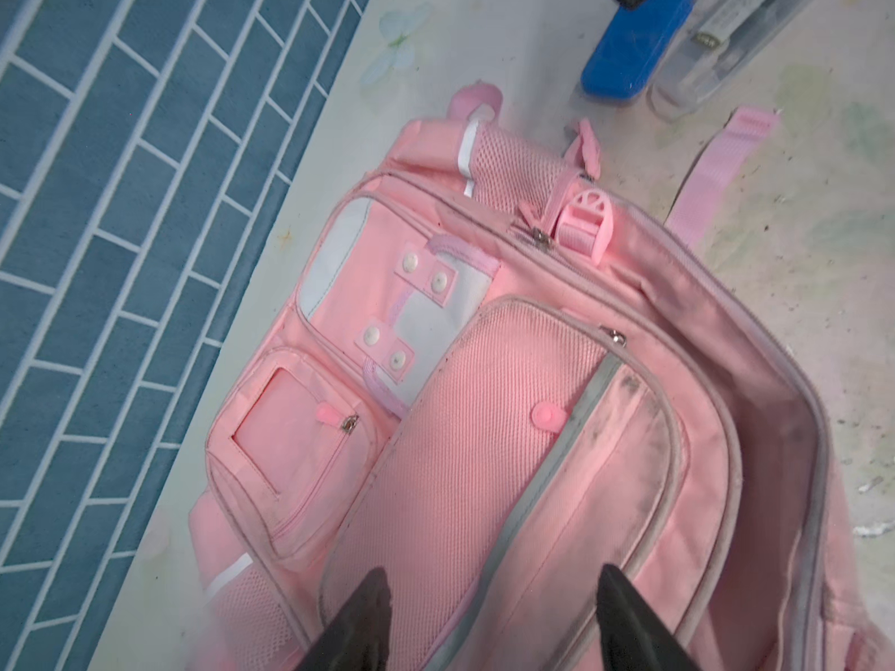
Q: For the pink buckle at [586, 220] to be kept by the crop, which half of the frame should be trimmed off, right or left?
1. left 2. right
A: 1.
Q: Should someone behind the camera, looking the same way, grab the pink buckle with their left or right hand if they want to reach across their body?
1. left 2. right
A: 1.
